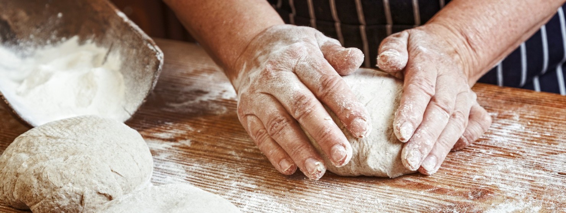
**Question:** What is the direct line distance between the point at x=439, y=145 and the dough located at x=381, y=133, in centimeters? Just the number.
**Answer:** 6.8

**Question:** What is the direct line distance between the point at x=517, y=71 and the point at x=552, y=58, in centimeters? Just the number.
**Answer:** 5.2

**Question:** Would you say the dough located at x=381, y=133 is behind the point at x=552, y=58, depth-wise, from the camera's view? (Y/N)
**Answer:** N.

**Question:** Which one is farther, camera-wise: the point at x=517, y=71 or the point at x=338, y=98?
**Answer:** point at x=517, y=71

